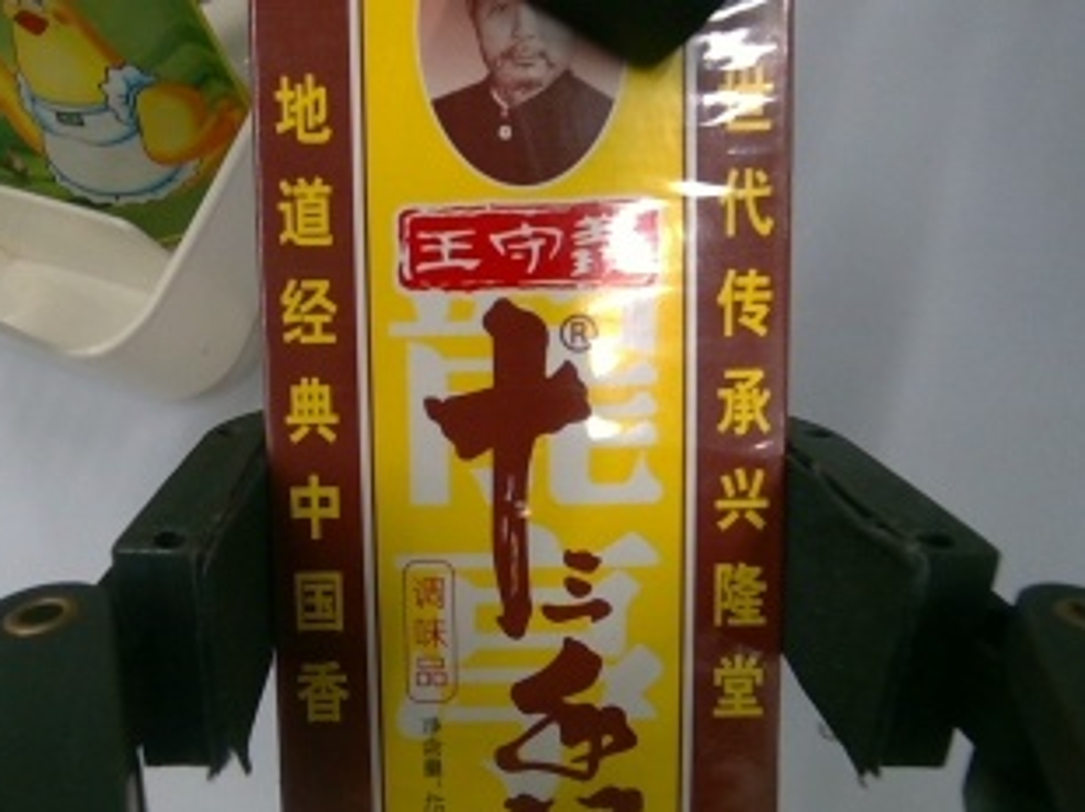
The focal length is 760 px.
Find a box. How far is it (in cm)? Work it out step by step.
Pixel: (523, 194)
Edge pixels: (267, 420), (785, 420)
Apparent size = 785 − 267 = 518 px
Real size ≈ 5.3 cm
Distance from the camera = focal length × real size ÷ apparent size = 760 × 5.3 ÷ 518 = 7.8 cm
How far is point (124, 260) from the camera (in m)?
0.220
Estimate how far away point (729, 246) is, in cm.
7.6
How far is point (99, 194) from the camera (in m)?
0.227
